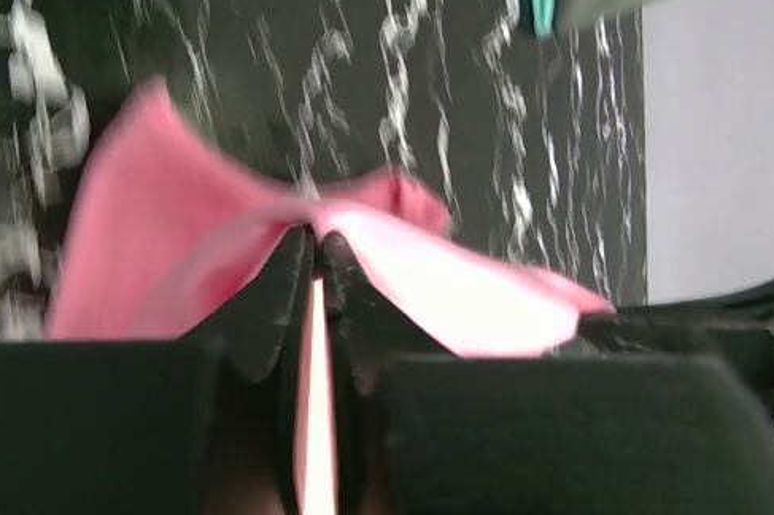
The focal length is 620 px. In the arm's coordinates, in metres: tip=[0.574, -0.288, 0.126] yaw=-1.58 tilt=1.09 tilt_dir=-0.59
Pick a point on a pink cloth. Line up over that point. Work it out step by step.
Pink cloth: at (177, 224)
Going straight down, the gripper lands at: (97, 210)
Offset right in the picture ≈ 0.030 m
Offset up in the picture ≈ -0.007 m
Picture right, in the arm's axes = (cos(yaw), sin(yaw)) = (cos(-1.58), sin(-1.58)) = (-0.009, -1.000)
Picture up, in the arm's axes = (-sin(yaw), cos(yaw)) = (1.000, -0.009)
Move = offset right × picture right + offset up × picture up = 0.030 × (-0.009, -1.000) + (-0.007) × (1.000, -0.009) = (-0.007, -0.030) m
Goal = tip + move = (0.574, -0.288) + (-0.007, -0.030) = (0.567, -0.318) m
Length of the move = √((-0.007)² + (-0.030)²) = 0.031 m
Already lined up (within 0.02 m)? 0.031 ≥ 0.02, so no
